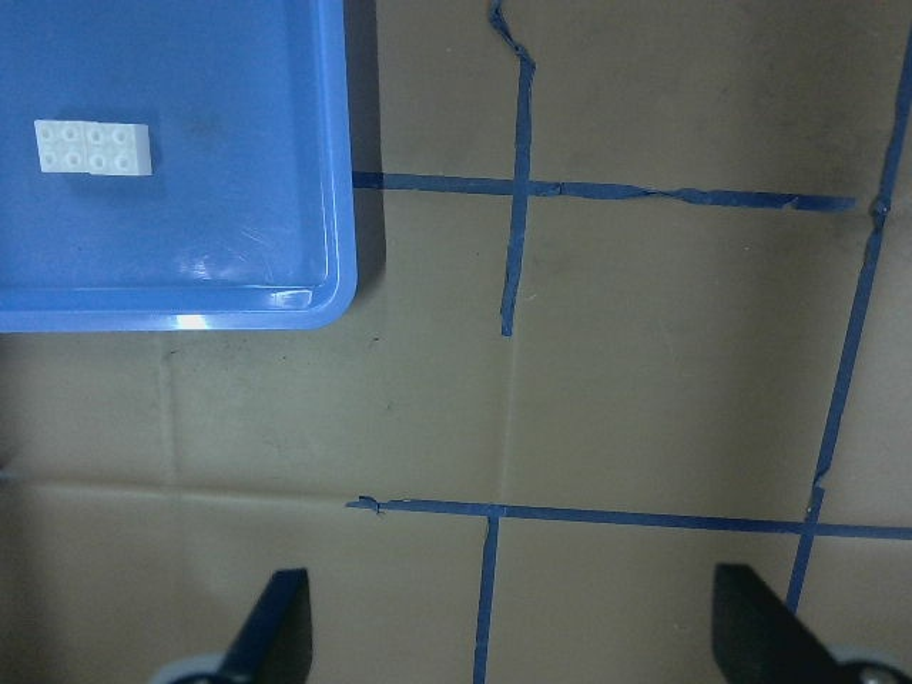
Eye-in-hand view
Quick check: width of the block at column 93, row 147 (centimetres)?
To fit around the block at column 93, row 147, the fingers should spread 3.3 centimetres.
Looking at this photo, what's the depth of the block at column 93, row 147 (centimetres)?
The block at column 93, row 147 is at a depth of 41.5 centimetres.
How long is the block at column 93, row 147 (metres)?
The longest visible dimension of the block at column 93, row 147 is 0.068 metres.
